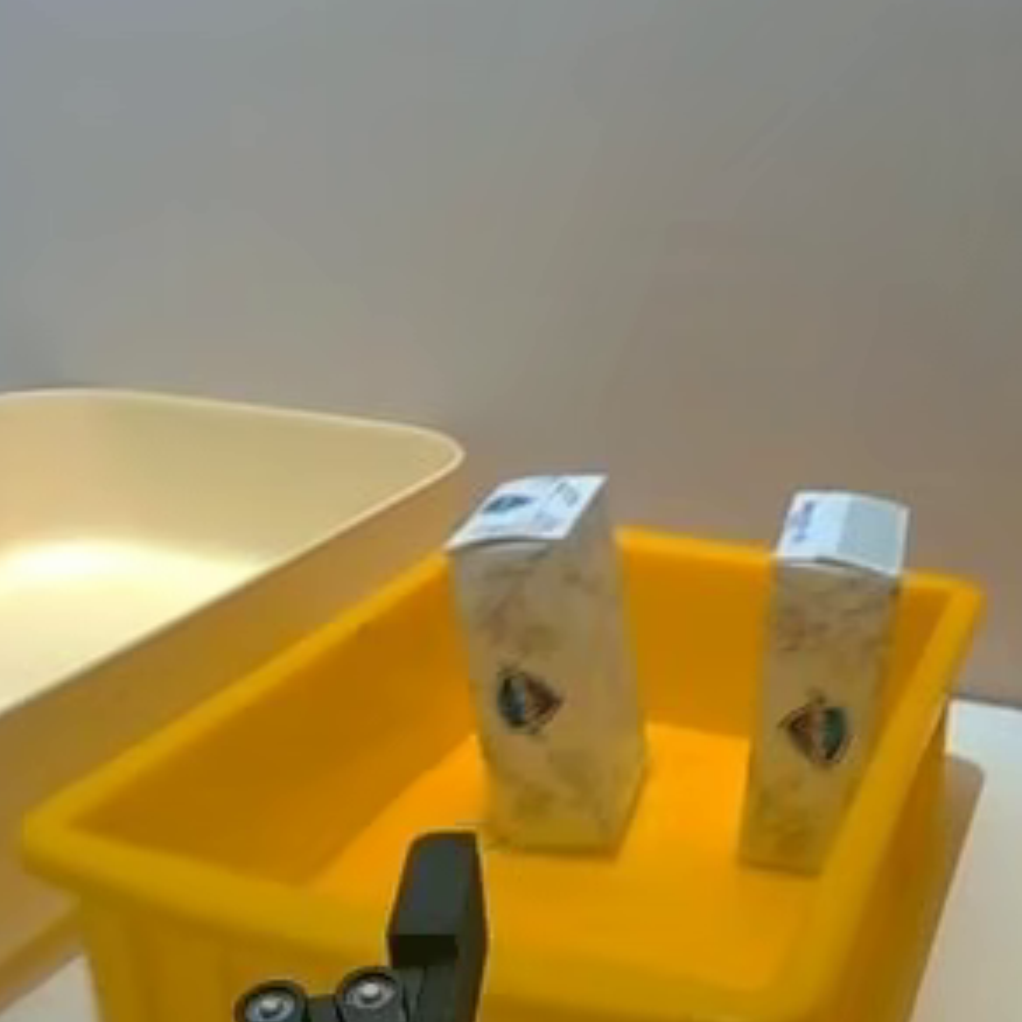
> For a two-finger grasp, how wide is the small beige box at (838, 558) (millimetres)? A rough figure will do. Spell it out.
thirty-four millimetres
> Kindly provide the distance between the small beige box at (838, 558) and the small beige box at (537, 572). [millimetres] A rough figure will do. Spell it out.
eighty-two millimetres
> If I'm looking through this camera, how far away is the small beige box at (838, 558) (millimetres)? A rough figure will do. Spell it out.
three hundred seventy millimetres
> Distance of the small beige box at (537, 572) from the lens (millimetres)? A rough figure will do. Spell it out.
three hundred seventy-nine millimetres
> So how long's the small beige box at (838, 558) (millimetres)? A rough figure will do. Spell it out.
one hundred eleven millimetres
